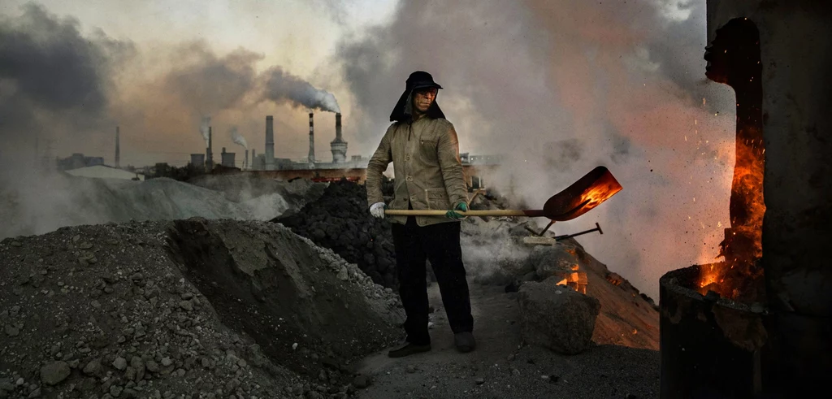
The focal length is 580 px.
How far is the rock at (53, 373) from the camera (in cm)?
348.0
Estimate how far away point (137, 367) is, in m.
3.650
